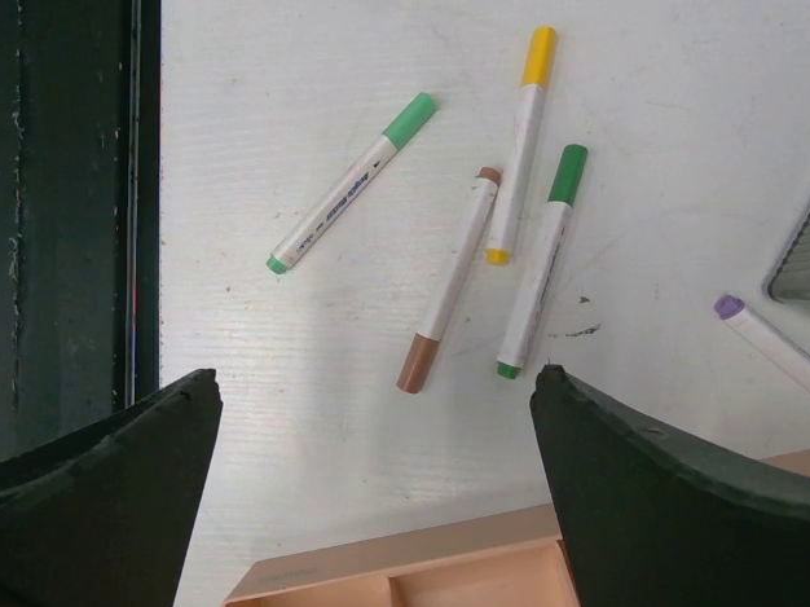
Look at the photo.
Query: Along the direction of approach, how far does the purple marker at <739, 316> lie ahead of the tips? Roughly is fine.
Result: 9 cm
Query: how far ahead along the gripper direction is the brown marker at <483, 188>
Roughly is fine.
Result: 15 cm
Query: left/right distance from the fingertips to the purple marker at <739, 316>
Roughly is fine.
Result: right by 18 cm
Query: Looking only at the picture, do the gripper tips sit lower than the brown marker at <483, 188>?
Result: yes
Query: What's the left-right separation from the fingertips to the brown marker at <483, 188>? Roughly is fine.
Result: right by 5 cm
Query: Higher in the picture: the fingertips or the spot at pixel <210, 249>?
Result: the spot at pixel <210, 249>
